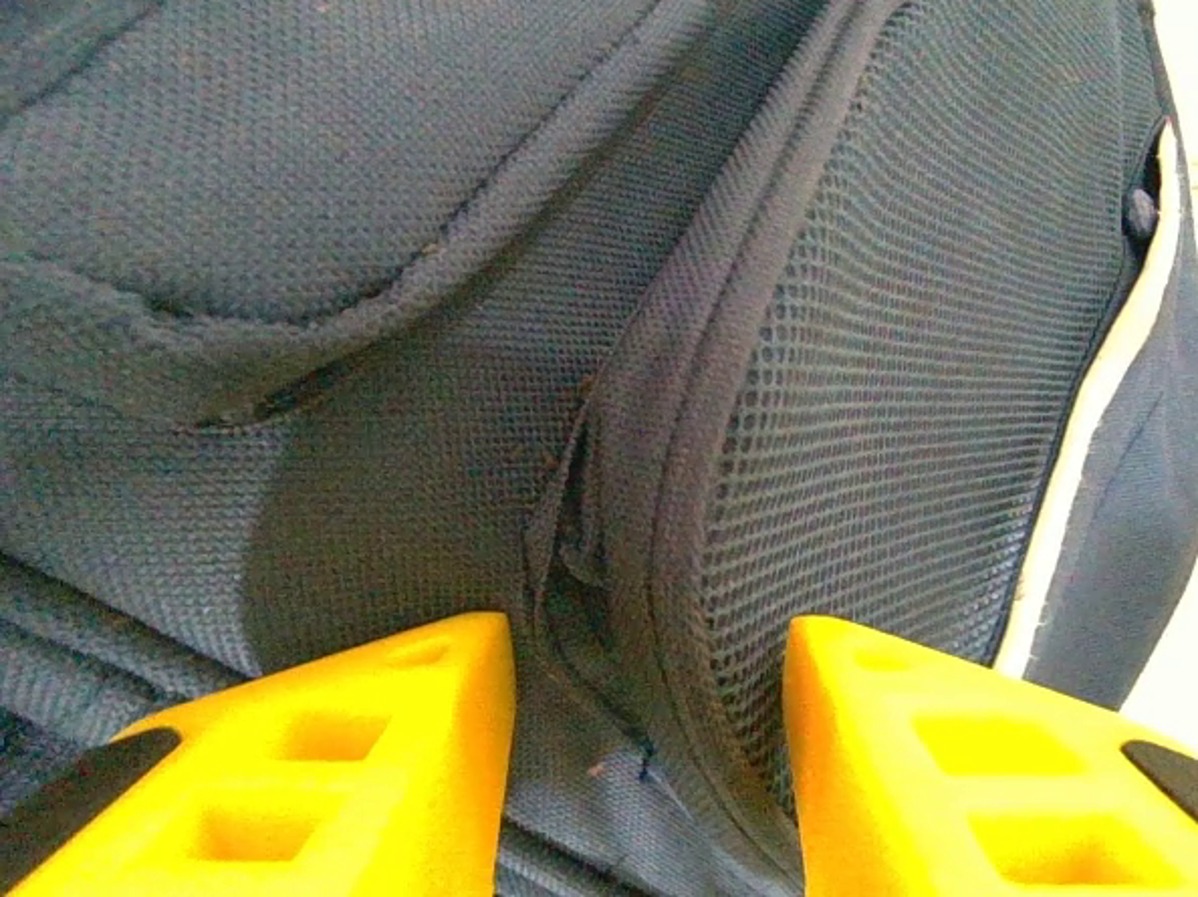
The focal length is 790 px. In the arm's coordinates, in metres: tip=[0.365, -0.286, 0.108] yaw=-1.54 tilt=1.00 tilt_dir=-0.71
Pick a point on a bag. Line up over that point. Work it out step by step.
Bag: at (656, 297)
Where the gripper would land: (650, 655)
Error right in the picture: about -0.006 m
Error up in the picture: about 0.042 m
Picture right, in the arm's axes = (cos(yaw), sin(yaw)) = (cos(-1.54), sin(-1.54)) = (0.031, -1.000)
Picture up, in the arm's axes = (-sin(yaw), cos(yaw)) = (1.000, 0.031)
Move = error right * picture right + error up * picture up = -0.006 * (0.031, -1.000) + 0.042 * (1.000, 0.031) = (0.042, 0.007) m
Target = tip + move = (0.365, -0.286) + (0.042, 0.007) = (0.407, -0.279) m
Distance to move = sqrt(0.042^2 + 0.007^2) = 0.043 m
Lined up already (within 0.02 m)? 0.043 >= 0.02, so no
